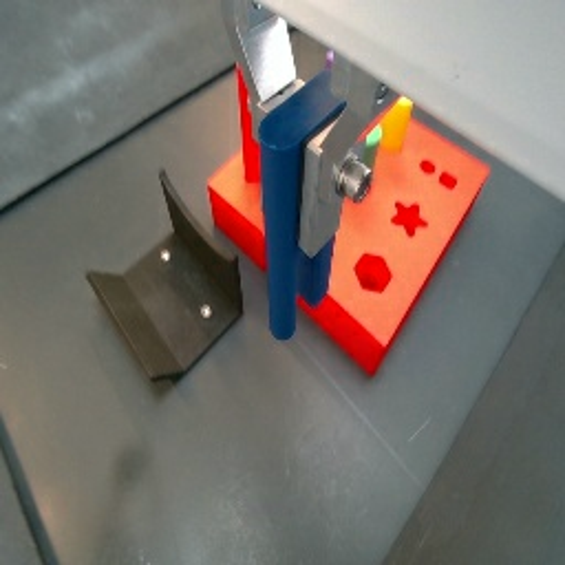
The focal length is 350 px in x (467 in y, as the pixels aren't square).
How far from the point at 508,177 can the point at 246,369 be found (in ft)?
1.32

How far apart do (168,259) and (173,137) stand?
0.17 metres

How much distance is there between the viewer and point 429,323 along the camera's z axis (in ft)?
1.20

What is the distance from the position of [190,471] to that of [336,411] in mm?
137

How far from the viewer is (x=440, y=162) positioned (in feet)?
1.31

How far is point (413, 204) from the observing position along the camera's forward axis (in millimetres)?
370

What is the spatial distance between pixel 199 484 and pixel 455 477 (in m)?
0.21

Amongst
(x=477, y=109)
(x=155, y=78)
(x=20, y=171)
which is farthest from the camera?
(x=155, y=78)

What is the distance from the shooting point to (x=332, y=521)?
0.929 ft

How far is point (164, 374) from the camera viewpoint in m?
0.31

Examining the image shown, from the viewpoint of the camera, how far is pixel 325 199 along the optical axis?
0.12 m

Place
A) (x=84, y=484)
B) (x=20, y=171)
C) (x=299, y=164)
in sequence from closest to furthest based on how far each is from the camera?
(x=299, y=164) → (x=84, y=484) → (x=20, y=171)

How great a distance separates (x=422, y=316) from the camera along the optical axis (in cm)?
36.7

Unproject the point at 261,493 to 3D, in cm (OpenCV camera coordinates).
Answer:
(-1.2, 13.3, 29.3)

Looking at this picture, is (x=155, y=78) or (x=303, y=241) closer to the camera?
(x=303, y=241)

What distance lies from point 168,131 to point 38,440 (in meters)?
0.34

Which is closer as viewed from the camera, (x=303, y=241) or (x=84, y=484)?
(x=303, y=241)

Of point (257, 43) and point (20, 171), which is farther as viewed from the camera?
point (20, 171)

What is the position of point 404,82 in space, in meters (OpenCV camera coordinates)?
(0.026, -0.031, 0.070)

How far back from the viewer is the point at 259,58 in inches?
4.67

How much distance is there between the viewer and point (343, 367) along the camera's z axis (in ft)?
1.12

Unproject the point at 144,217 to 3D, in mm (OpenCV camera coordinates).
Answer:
(-163, -63, 428)

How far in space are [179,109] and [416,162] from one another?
347 mm
